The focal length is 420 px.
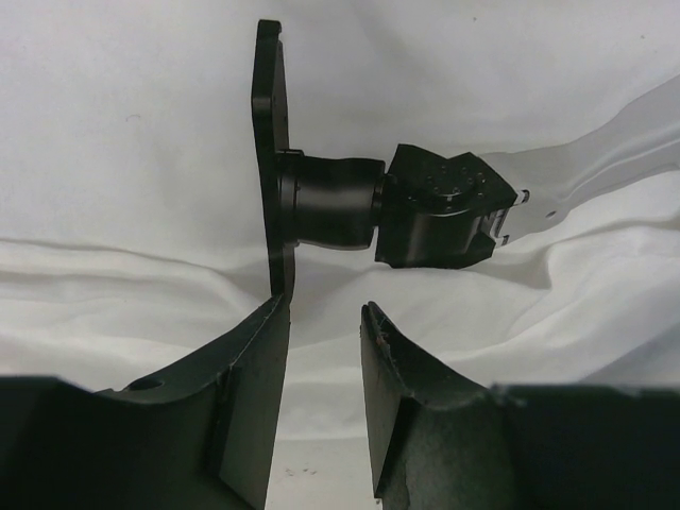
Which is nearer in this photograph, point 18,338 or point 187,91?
point 187,91

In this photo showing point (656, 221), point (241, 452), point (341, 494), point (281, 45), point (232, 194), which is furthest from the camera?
point (341, 494)

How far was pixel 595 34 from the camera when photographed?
129 millimetres

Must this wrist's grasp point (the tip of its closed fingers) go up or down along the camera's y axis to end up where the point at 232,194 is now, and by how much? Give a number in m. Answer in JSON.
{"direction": "up", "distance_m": 0.041}

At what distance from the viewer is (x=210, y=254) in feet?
0.546

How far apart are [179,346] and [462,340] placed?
13.7 cm

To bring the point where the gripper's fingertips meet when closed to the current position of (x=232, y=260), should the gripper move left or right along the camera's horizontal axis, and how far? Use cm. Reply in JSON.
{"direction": "left", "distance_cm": 3.8}

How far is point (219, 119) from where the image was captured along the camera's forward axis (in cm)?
13.4

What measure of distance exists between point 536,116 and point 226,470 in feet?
0.468

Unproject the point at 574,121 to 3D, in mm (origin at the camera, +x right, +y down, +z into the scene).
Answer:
(84, -49, 147)

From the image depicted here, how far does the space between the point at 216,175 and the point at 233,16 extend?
51 millimetres

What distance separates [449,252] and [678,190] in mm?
96

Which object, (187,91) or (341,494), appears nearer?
(187,91)

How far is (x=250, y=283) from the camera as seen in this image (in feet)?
0.577

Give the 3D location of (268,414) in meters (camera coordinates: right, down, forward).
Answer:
(-0.018, 0.041, 0.110)

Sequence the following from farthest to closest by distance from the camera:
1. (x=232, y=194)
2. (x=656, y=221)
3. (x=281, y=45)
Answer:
1. (x=656, y=221)
2. (x=232, y=194)
3. (x=281, y=45)

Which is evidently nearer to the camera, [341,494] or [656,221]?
[656,221]

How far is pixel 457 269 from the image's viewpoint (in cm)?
18.6

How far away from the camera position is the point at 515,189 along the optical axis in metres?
0.161

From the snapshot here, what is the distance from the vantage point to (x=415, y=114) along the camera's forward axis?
139 mm

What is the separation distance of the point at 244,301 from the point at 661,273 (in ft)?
0.649

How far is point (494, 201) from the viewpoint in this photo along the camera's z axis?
0.164 meters

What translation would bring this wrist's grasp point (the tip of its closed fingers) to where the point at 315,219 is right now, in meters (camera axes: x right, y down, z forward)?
(-0.004, -0.033, 0.012)

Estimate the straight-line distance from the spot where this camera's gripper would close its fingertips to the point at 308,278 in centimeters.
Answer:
3.1

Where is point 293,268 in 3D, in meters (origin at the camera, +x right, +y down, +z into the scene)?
(-0.018, 0.004, 0.175)

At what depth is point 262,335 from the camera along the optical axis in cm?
10.5

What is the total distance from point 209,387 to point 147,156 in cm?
9.8
